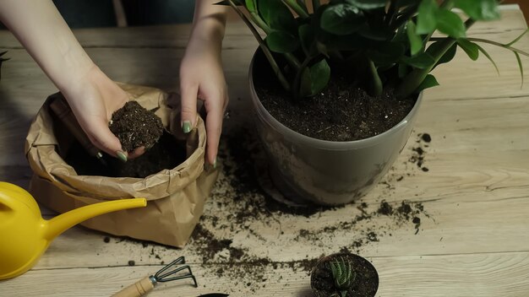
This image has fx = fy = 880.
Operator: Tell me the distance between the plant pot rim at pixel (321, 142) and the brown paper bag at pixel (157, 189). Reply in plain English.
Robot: ~0.24m
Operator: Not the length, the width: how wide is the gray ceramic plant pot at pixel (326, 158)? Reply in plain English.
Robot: roughly 0.24m
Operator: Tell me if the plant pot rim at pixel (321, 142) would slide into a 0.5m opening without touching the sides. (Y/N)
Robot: Y
